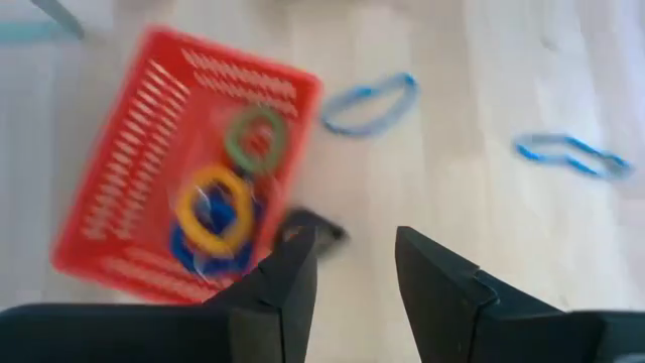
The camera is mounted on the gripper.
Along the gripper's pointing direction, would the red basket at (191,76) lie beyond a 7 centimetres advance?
yes

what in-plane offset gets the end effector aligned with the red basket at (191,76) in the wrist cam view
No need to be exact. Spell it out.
left eleven centimetres, up five centimetres

